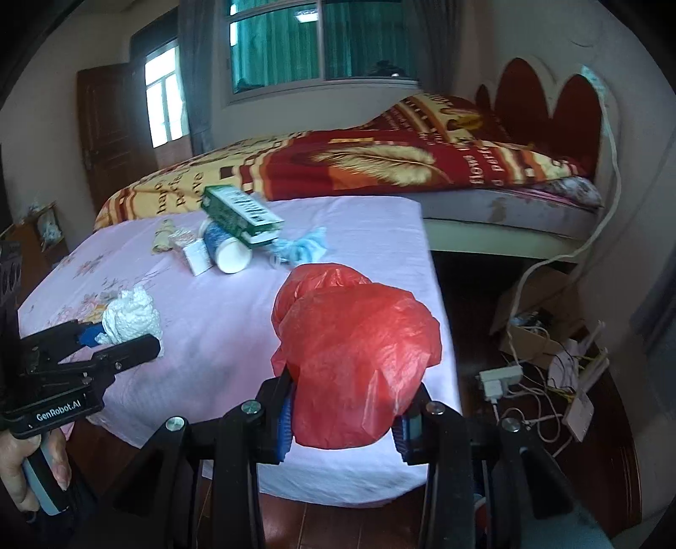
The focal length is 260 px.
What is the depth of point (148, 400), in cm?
18.8
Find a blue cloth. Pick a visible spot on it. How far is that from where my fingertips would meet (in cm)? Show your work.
Where the fingertips would meet: at (342, 363), depth ≈ 12.9 cm
Blue cloth: at (303, 250), depth ≈ 33.6 cm
Forward = object depth − fingertip depth = 33.6 − 12.9 = 20.7 cm
Right of the fingertips ≈ -4.9 cm
Down from the fingertips ≈ -9.0 cm
Distance = √(forward² + right² + down²) = √(20.7² + (-4.9)² + (-9.0)²) = 23.1 cm
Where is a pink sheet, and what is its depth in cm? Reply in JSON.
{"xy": [222, 342], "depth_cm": 24.5}
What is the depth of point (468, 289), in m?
0.964
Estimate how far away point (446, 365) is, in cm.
20.1
